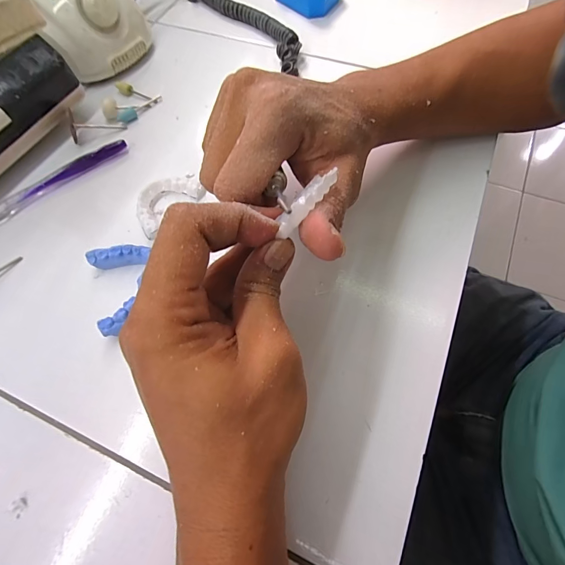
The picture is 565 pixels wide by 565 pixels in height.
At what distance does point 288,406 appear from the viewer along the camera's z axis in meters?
0.139

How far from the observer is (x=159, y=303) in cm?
12.8

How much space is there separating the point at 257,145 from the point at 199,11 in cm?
37.3

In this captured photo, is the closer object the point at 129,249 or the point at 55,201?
the point at 129,249

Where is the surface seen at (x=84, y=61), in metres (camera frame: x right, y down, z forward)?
(-0.196, -0.220, 0.328)

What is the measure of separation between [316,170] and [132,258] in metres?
0.148

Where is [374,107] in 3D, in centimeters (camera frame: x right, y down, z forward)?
(5.9, -11.3, 21.3)

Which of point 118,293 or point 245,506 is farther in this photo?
point 118,293

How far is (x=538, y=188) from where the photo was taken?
1.233 meters

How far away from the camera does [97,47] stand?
1.057 ft

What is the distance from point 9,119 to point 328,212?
0.935 ft

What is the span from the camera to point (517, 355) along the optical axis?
40.5 cm

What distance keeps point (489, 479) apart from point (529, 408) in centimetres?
9.2

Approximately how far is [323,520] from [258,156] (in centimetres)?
19.0

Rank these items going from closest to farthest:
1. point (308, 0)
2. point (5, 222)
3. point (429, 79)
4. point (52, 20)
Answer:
point (429, 79), point (5, 222), point (52, 20), point (308, 0)

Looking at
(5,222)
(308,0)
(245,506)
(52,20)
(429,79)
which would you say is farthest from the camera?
(308,0)

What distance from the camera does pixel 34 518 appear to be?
0.529 metres

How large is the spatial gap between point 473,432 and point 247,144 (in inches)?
15.13

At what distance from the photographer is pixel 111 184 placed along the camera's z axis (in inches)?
11.54

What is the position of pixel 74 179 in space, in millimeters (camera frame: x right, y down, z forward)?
(-181, -89, 288)

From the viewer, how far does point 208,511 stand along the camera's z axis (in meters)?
0.127

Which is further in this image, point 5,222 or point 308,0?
point 308,0

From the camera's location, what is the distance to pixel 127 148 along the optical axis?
30.1cm
